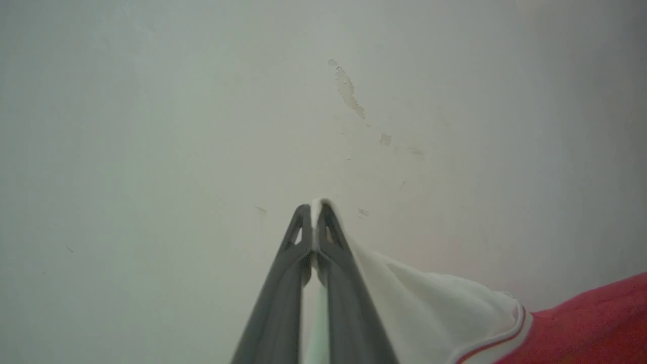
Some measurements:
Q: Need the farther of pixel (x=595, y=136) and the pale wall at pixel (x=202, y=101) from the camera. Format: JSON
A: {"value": "pixel (x=595, y=136)"}
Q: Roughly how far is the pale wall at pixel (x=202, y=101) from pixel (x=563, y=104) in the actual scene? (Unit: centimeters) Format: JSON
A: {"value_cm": 51.9}
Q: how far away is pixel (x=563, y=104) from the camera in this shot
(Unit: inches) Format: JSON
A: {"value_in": 14.4}
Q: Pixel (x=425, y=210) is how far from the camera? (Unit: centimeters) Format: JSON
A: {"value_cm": 31.1}
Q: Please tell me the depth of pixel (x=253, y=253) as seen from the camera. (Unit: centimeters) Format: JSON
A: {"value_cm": 28.1}
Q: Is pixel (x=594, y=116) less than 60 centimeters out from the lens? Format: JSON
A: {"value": true}
